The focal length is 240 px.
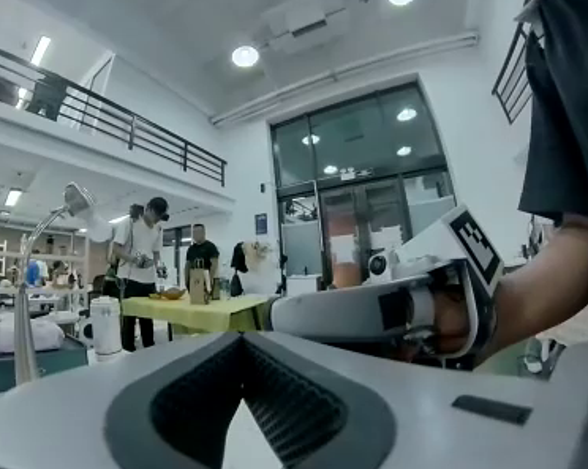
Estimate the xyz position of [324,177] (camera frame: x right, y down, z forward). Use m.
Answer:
(0.669, -1.189, 5.028)

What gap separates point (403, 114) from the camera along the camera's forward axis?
4583mm

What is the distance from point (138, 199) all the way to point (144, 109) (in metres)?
1.768

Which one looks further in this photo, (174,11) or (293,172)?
(293,172)

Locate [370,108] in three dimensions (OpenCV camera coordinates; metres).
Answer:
(1.741, -2.673, 4.821)

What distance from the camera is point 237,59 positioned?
3.736 metres

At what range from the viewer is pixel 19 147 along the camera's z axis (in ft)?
4.739

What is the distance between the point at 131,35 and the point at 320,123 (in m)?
4.308

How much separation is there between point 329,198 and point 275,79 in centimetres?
293.1

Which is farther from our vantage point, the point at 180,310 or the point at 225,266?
the point at 225,266

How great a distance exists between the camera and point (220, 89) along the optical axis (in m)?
5.108

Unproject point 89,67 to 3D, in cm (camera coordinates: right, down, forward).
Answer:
(-418.2, -362.6, 318.8)

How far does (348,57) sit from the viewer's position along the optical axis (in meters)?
4.370

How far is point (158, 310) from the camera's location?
5.097 feet

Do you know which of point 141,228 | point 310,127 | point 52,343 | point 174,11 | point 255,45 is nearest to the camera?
point 52,343

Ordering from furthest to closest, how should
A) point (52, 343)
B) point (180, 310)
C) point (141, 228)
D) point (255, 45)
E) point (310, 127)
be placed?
point (310, 127)
point (255, 45)
point (141, 228)
point (180, 310)
point (52, 343)

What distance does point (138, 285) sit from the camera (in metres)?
2.005

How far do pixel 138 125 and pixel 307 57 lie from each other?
370.8 cm

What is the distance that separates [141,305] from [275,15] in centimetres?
485.2

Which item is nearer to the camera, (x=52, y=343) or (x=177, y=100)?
(x=52, y=343)

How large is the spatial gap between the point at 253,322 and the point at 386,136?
14.593 feet

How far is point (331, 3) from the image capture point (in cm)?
321.2

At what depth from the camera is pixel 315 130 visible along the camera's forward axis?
521.0cm
